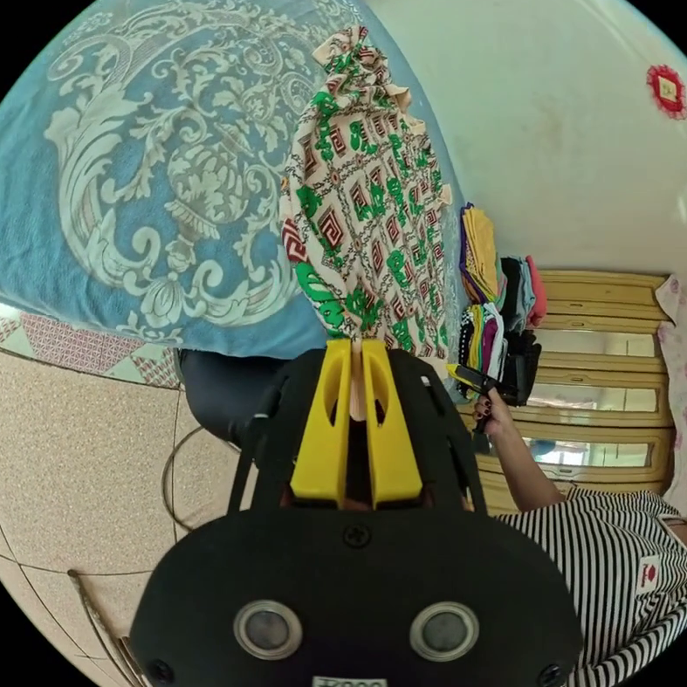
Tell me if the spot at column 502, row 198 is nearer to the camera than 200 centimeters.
Yes
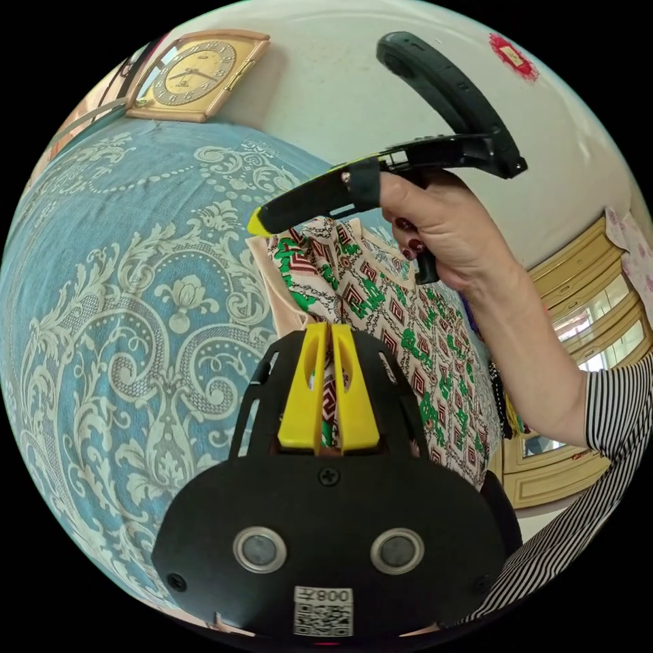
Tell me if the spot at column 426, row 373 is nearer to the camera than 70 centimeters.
Yes
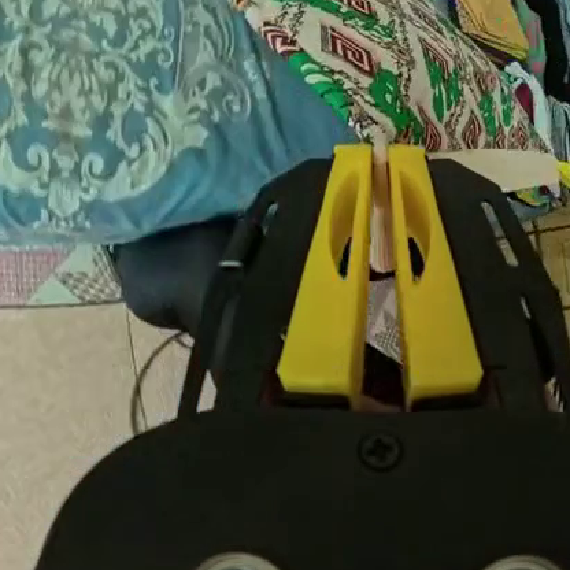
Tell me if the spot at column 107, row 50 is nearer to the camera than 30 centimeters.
No
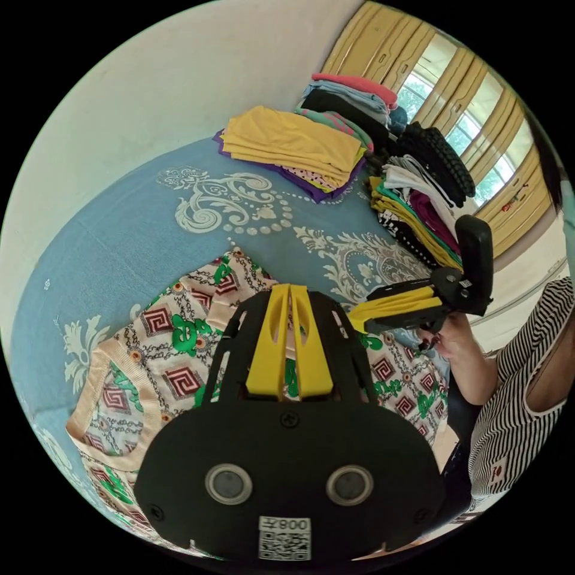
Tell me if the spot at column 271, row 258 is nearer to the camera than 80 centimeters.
Yes
